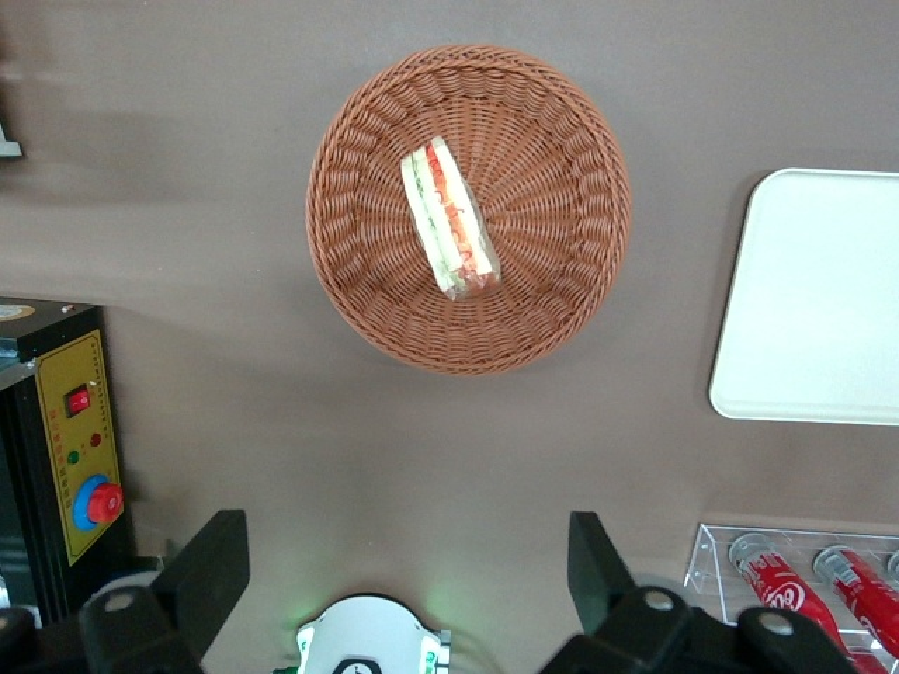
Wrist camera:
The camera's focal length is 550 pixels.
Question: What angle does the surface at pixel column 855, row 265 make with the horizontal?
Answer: 0°

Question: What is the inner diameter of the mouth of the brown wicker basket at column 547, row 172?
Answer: 0.27 m

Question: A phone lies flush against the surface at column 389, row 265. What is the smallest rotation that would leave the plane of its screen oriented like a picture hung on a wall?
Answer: 89°

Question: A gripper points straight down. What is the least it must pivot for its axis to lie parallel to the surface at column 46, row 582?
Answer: 28°

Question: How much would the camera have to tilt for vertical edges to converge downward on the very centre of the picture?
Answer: 18°

